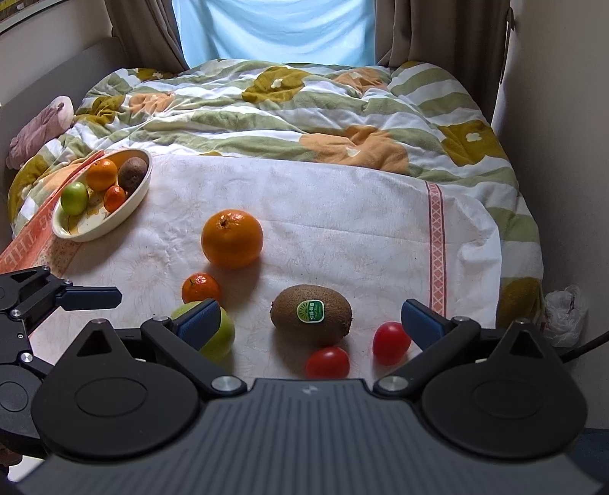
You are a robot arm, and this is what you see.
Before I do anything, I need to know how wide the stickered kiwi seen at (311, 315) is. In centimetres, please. Around 4.5 centimetres across.
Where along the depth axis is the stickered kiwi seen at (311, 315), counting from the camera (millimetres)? The stickered kiwi seen at (311, 315) sits about 205 millimetres away.
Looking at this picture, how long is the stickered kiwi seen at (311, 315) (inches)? It measures roughly 2.5 inches.
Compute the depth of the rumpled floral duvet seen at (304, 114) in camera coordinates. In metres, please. Roughly 0.793 metres from the viewpoint.
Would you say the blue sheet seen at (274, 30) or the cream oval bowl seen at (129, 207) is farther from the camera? That's the blue sheet.
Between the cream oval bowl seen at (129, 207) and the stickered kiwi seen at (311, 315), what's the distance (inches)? My estimate is 11.0 inches.
